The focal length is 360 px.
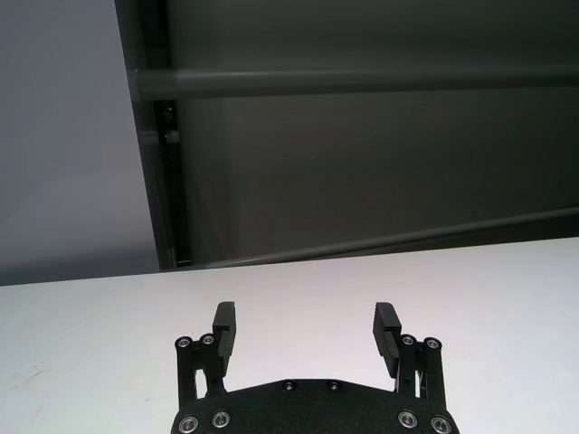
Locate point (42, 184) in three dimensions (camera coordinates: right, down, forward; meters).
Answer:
(-0.297, -0.038, 0.428)

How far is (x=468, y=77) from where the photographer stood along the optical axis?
703 mm

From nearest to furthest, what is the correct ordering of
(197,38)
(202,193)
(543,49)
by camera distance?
1. (197,38)
2. (202,193)
3. (543,49)

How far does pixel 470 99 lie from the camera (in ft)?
3.156

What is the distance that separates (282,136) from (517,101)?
27.65 inches

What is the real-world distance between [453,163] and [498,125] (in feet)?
0.556

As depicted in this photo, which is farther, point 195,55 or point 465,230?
point 465,230

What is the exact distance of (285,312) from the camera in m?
0.363

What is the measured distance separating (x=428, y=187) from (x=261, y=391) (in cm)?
101.0

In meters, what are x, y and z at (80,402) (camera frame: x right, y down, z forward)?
(-0.153, 0.139, 0.261)

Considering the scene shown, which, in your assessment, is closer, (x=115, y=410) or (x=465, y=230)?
(x=115, y=410)

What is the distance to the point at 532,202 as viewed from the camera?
115.6 cm

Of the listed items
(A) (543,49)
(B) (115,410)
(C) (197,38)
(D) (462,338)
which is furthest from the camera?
(A) (543,49)

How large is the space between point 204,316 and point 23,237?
0.273m

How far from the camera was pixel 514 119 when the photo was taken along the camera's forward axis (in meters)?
1.024

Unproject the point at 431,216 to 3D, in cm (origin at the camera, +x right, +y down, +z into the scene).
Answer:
(43.7, 0.0, 106.3)

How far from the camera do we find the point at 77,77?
1.318ft

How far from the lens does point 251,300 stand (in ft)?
1.258

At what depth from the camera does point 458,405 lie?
25.3cm

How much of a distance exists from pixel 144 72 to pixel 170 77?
4.0cm

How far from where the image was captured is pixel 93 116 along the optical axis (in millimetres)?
419

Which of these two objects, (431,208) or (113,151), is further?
(431,208)

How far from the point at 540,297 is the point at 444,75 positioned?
0.480 meters
